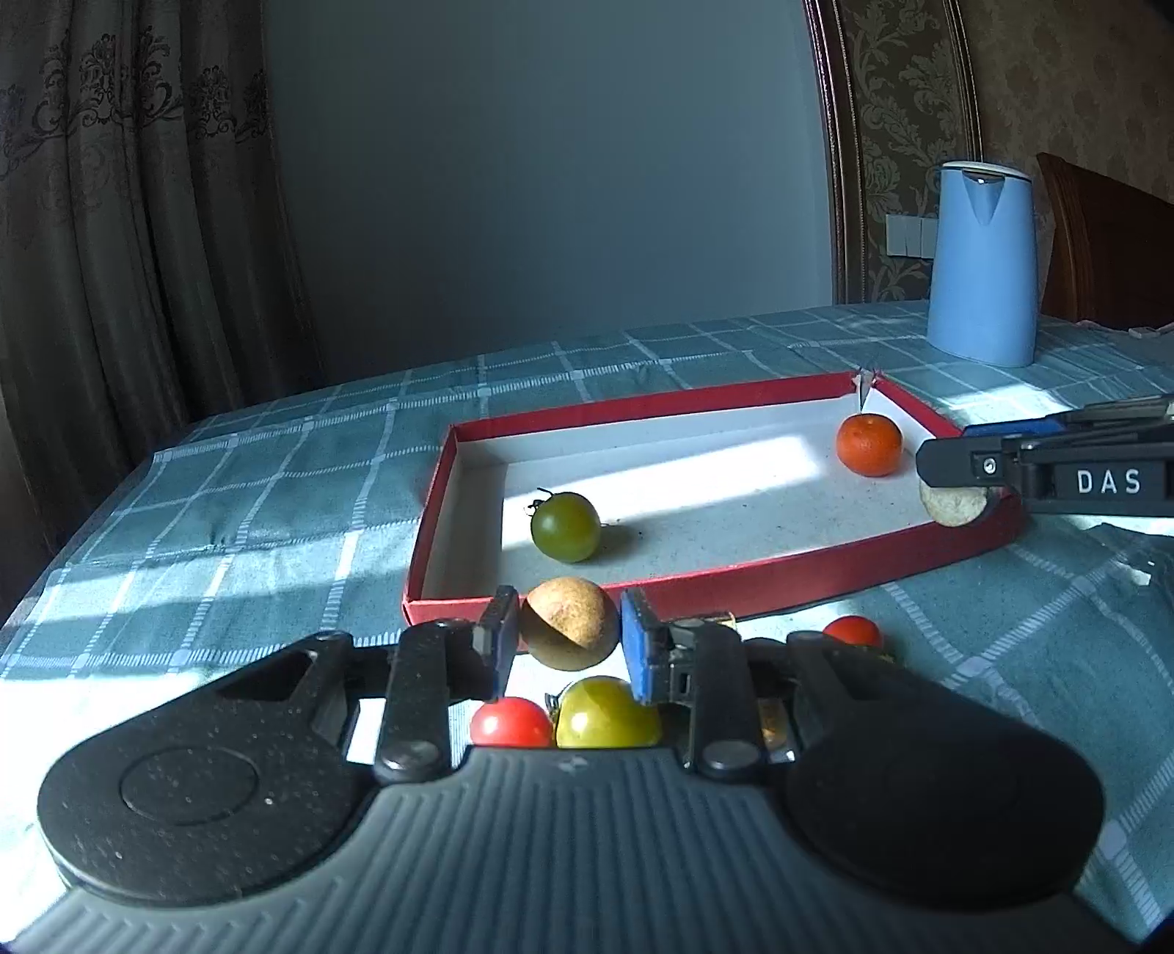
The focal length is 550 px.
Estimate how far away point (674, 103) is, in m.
0.967
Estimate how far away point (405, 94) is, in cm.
99.0
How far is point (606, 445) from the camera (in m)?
0.386
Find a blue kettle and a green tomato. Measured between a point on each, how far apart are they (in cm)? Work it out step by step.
Blue kettle: pixel (984, 286), depth ~ 46.3 cm
Green tomato: pixel (564, 525), depth ~ 26.5 cm
Offset in the image plane ~ 52.1 cm
Depth offset = 46.3 - 26.5 = 19.8 cm
Distance = sqrt(offset in the image plane**2 + depth offset**2) = sqrt(52.1**2 + 19.8**2) = 55.7 cm
